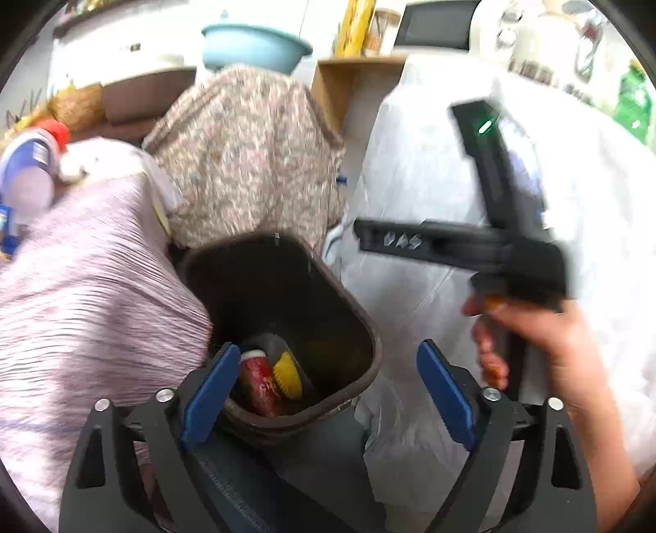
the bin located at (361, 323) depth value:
32 cm
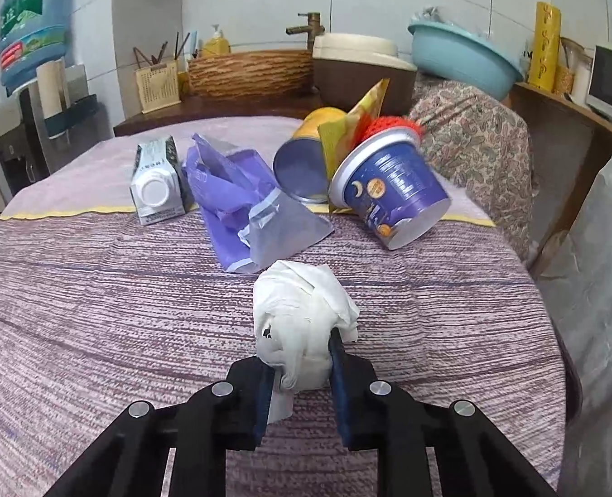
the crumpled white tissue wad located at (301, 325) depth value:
11 cm
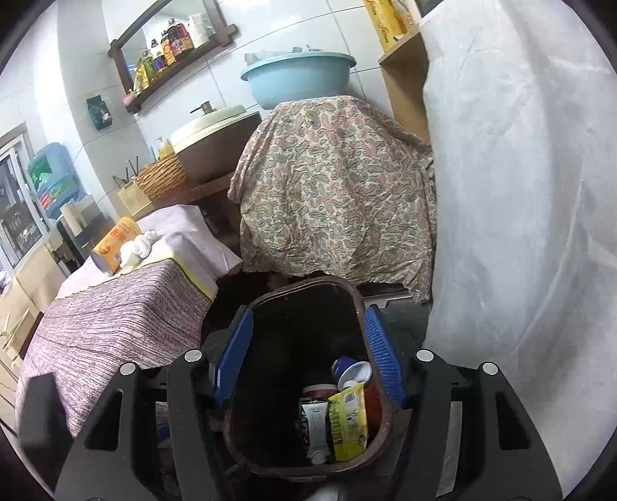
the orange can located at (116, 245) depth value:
34 cm
